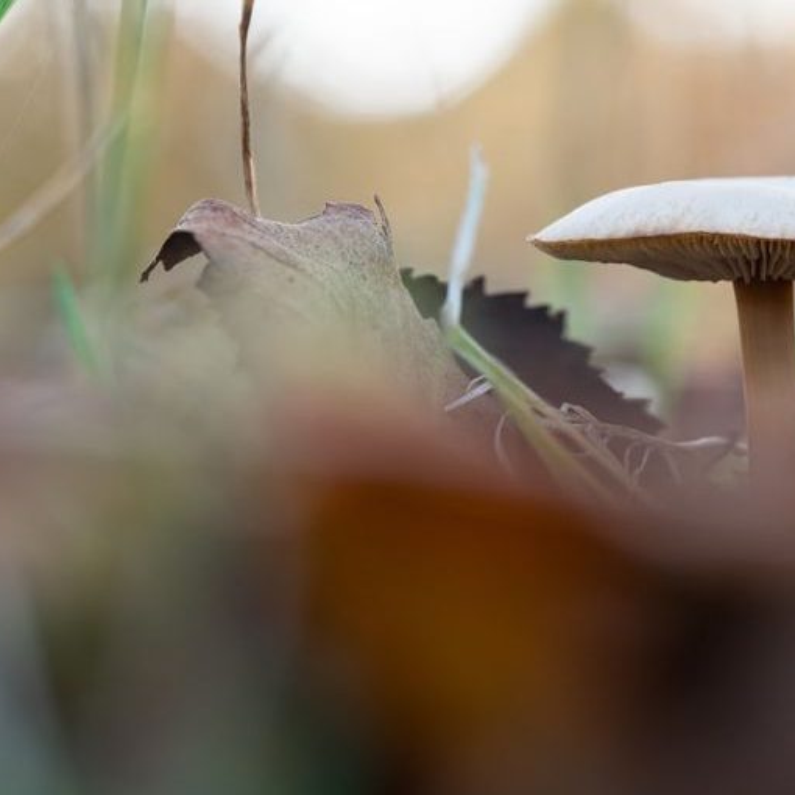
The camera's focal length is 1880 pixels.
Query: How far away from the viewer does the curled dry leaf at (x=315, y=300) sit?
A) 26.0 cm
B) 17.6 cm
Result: B
